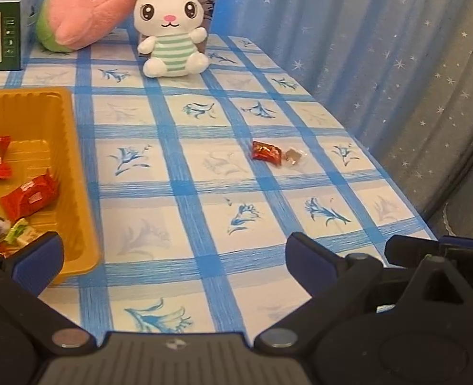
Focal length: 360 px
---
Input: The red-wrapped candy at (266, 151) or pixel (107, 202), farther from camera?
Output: The red-wrapped candy at (266, 151).
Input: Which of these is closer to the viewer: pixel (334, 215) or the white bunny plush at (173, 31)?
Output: Pixel (334, 215).
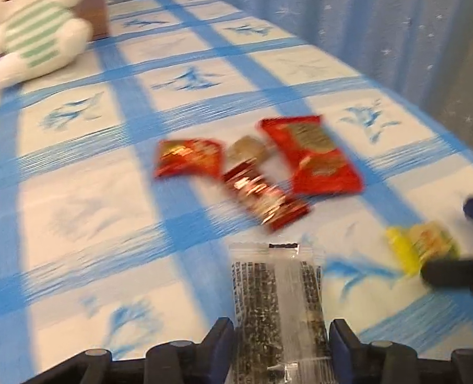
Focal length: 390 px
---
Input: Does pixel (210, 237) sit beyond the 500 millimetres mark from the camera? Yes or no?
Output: No.
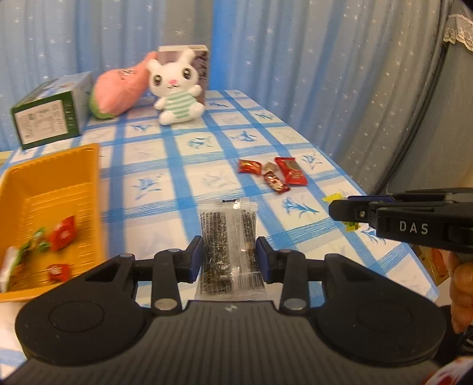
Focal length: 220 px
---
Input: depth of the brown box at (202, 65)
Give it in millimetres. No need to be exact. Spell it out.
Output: Five hundred thirty-five millimetres.
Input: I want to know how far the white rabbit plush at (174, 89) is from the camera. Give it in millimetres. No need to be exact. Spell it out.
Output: Four hundred eighty-five millimetres.
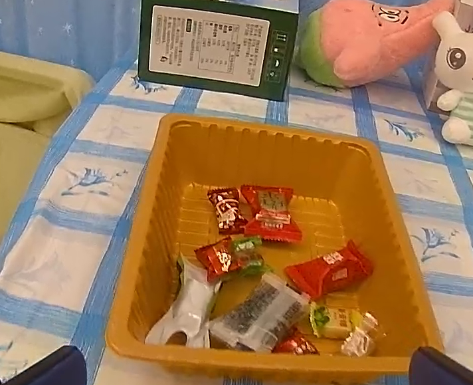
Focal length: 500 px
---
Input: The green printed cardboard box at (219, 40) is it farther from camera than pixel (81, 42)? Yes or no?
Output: No.
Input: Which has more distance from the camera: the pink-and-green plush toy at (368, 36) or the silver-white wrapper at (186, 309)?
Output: The pink-and-green plush toy.
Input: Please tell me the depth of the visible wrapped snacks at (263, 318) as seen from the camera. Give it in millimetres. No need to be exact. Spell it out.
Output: Three hundred forty-three millimetres.
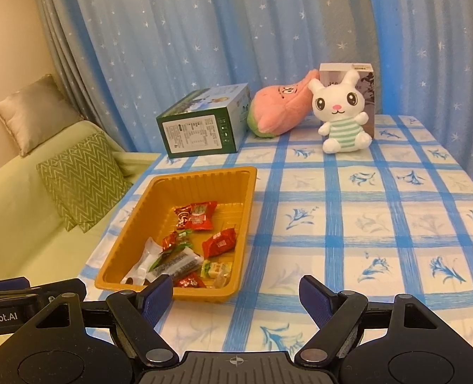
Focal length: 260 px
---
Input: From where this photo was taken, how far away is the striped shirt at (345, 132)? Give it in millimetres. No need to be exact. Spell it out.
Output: Five hundred forty-six millimetres.
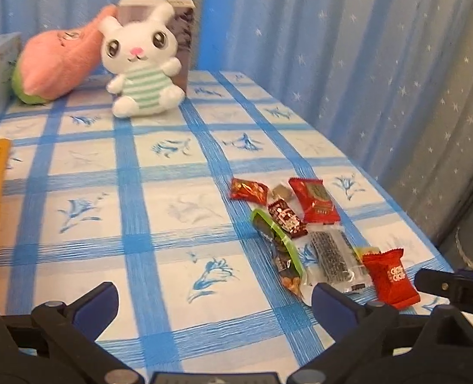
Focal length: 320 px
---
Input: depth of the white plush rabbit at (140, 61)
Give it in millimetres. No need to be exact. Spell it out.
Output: Four hundred fifty-five millimetres.
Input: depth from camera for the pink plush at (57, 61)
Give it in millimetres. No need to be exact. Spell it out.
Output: Four hundred sixty-two millimetres.
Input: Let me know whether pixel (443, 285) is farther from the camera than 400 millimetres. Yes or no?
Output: No.
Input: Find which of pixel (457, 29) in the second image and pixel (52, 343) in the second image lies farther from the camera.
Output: Pixel (457, 29) in the second image.
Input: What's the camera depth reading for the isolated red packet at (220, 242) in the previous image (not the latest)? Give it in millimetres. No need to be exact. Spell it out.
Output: Four hundred two millimetres.
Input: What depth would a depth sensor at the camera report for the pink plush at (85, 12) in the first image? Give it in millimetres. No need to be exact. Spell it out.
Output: Five hundred forty millimetres.
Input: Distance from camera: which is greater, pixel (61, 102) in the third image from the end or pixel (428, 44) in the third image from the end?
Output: Pixel (61, 102) in the third image from the end.
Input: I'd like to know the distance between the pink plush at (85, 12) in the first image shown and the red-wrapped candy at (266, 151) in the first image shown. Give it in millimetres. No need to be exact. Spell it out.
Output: Four hundred nine millimetres.
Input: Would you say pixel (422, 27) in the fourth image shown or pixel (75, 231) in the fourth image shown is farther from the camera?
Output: Pixel (422, 27) in the fourth image shown.
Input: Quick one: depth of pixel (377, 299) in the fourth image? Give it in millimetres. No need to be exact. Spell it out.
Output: Three hundred eighty millimetres.
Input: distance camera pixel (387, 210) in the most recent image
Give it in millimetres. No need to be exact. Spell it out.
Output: Four hundred sixteen millimetres.
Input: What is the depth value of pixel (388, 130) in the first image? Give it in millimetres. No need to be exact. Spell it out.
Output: One thousand two hundred twenty millimetres.
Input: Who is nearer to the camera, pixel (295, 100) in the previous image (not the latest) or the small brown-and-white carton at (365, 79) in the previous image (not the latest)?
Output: The small brown-and-white carton at (365, 79) in the previous image (not the latest).
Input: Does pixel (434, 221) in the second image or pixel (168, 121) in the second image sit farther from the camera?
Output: Pixel (168, 121) in the second image.
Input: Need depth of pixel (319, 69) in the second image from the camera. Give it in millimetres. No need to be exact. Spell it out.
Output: Three hundred eighty-one millimetres.
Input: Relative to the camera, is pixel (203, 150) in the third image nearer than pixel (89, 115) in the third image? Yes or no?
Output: Yes.
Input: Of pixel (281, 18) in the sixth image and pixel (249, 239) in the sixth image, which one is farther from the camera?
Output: Pixel (281, 18) in the sixth image.
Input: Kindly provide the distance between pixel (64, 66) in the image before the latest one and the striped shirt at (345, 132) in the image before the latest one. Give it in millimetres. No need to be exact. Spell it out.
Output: One thousand five hundred seventy-four millimetres.
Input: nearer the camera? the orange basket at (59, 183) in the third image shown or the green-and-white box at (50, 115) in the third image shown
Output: The orange basket.
